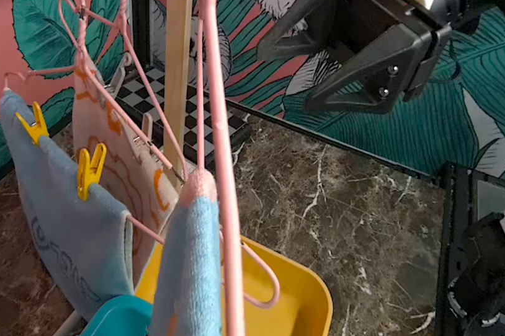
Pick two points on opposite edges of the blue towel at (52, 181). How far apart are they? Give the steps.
Physical size ≈ 25.5 cm
Edges: (3, 96), (119, 295)
Apparent size = √((119 − 3)² + (295 − 96)²) = 230 px
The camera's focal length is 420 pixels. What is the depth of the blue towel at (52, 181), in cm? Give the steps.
Distance = focal length × physical size ÷ apparent size = 420 × 25.5 ÷ 230 = 46.6 cm
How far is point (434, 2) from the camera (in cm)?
30.1
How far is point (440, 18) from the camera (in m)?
0.31
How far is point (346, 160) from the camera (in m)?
0.84
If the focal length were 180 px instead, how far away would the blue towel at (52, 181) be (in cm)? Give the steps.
Distance = focal length × physical size ÷ apparent size = 180 × 25.5 ÷ 230 = 20.0 cm
